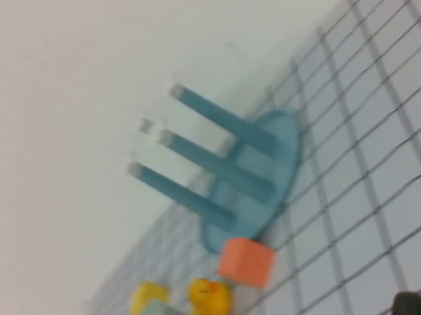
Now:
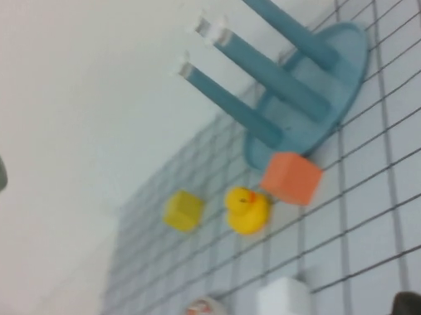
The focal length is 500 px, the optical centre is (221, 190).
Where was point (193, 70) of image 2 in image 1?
[142, 168]
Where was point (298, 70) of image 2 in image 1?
[241, 158]
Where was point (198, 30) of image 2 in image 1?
[142, 129]
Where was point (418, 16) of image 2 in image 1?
[339, 101]
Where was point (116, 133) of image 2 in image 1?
[76, 229]
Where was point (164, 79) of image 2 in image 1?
[119, 172]
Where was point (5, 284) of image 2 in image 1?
out of view
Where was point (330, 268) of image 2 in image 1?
out of view
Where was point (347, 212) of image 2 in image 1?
[301, 291]
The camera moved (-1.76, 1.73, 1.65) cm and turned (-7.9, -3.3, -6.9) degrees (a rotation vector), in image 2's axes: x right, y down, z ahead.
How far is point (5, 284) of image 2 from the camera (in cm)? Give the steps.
In image 1: out of view, so can't triangulate
Estimated depth ≈ 124.9 cm
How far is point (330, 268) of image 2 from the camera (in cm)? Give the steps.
In image 1: out of view, so can't triangulate
Estimated depth ≈ 37.3 cm
